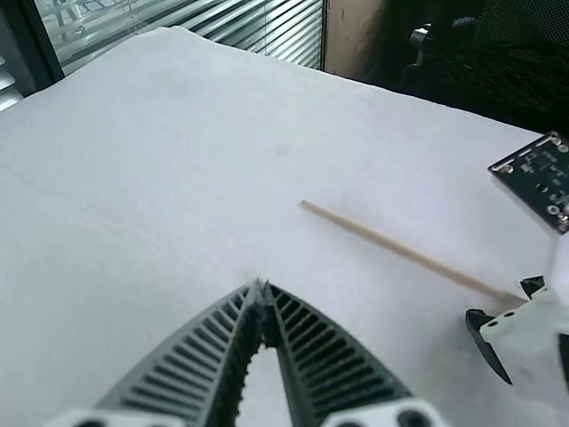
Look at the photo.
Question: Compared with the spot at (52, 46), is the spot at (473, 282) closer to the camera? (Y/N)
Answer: Y

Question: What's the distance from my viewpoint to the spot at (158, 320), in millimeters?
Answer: 271

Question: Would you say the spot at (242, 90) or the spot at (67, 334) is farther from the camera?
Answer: spot at (242, 90)

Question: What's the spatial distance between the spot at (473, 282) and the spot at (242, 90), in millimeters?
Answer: 314

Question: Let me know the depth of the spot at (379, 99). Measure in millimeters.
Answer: 438

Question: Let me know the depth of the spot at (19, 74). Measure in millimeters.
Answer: 482

